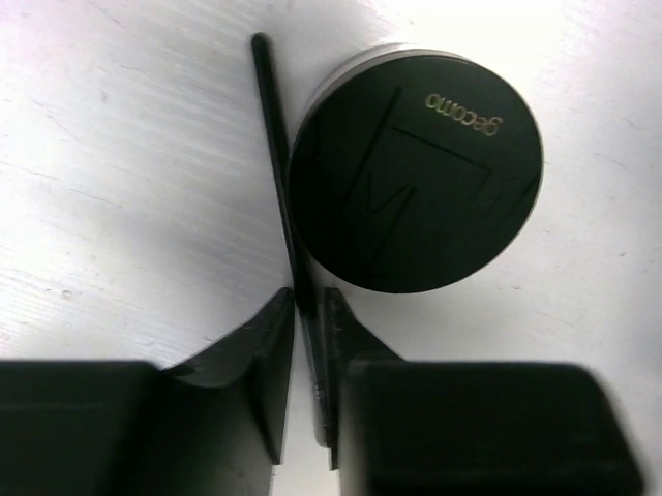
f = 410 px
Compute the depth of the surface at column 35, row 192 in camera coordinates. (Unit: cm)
12.8 centimetres
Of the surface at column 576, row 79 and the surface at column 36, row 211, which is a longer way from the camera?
the surface at column 36, row 211
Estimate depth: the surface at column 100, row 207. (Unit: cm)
13.1 centimetres
